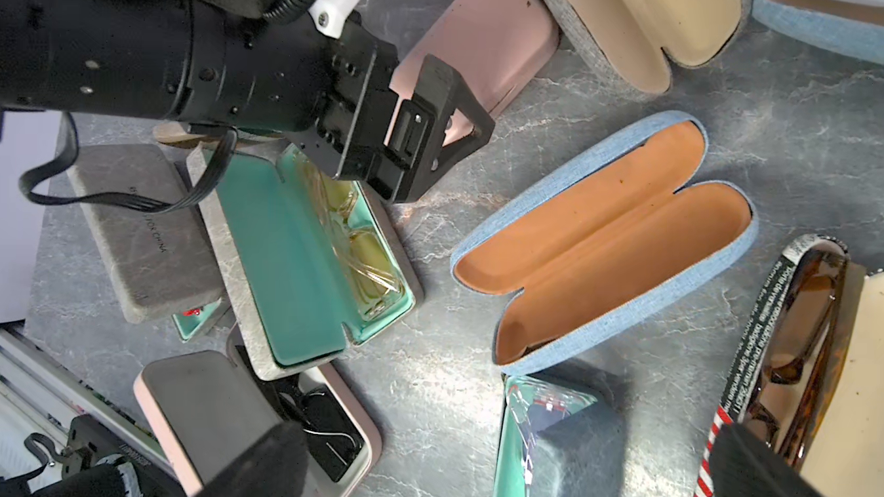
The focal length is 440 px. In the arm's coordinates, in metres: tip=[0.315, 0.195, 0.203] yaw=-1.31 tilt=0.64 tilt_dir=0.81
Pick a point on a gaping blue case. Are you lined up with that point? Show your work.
Gaping blue case: pixel (606, 240)
Spot straight below the gripper: (603, 329)
Gap right in the image ~ -0.004 m
Gap up in the image ~ 0.043 m
Image right, in the arm's axes = (cos(yaw), sin(yaw)) = (cos(-1.31), sin(-1.31)) = (0.258, -0.966)
Image up, in the arm's axes = (-sin(yaw), cos(yaw)) = (0.966, 0.258)
Move = gap right * image right + gap up * image up = -0.004 * (0.258, -0.966) + 0.043 * (0.966, 0.258) = (0.041, 0.015) m
Target = tip + move = (0.315, 0.195) + (0.041, 0.015) = (0.356, 0.210) m
Length of the move = sqrt(0.041**2 + 0.015**2) = 0.044 m
Lined up (within 0.02 m)? 0.044 >= 0.02, so no
